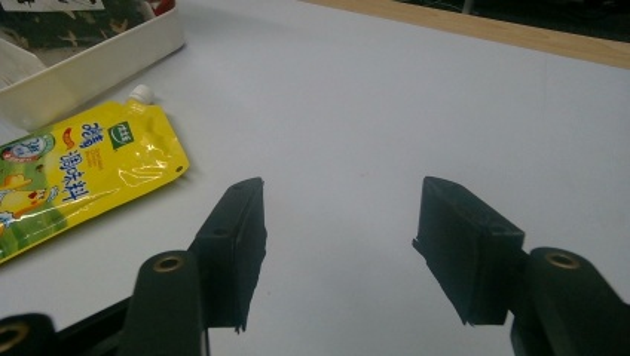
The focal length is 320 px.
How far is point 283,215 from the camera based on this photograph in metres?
0.255

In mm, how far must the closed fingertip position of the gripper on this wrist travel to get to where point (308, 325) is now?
127

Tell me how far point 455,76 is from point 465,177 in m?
0.138

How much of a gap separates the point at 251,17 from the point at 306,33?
9.7cm

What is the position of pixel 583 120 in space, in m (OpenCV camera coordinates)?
(0.246, -0.052, 0.293)

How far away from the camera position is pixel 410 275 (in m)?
0.219

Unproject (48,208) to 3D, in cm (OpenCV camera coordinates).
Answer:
(-21.1, 2.4, 25.4)

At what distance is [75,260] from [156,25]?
0.271 m

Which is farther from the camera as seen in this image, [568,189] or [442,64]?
[442,64]

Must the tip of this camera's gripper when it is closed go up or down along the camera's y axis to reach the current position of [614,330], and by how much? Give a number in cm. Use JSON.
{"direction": "down", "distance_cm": 1.6}

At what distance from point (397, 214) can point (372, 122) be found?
104mm

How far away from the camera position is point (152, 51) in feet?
1.252

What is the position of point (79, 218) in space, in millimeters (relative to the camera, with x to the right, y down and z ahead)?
(-185, 32, 252)

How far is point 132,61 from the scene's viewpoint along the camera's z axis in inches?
14.52

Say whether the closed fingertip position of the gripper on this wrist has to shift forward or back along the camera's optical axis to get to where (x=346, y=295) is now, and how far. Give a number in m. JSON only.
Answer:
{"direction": "forward", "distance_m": 0.101}

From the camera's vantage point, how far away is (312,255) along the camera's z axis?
23.2 centimetres

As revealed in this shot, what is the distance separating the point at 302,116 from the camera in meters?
0.323

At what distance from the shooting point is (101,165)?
278 millimetres

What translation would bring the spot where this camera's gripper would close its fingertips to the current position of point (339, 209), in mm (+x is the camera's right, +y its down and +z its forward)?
(11, 19, 142)

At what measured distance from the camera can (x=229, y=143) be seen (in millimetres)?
307

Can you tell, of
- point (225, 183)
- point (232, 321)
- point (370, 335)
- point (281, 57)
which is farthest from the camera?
point (281, 57)

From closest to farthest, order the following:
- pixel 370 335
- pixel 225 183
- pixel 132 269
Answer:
pixel 370 335, pixel 132 269, pixel 225 183

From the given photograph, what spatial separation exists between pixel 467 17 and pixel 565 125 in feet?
0.751

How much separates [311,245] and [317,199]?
4.0 cm

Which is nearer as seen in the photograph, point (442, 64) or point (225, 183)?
point (225, 183)

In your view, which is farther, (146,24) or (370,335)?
(146,24)

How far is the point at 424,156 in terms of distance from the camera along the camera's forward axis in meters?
0.281
